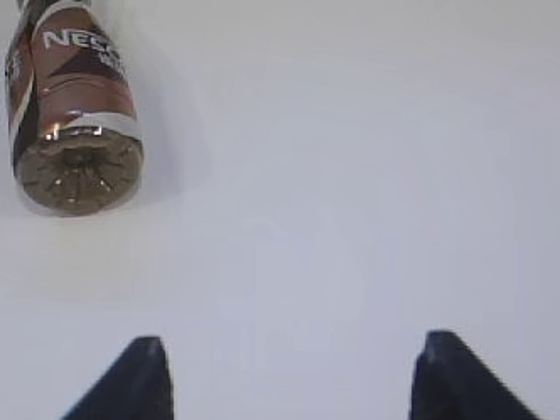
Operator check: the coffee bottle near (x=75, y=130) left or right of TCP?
Left.
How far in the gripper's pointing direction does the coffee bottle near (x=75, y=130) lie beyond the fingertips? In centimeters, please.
~23.8 centimeters.
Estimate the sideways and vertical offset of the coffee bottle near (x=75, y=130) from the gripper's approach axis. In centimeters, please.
8.8 centimeters to the left / 5.4 centimeters down.
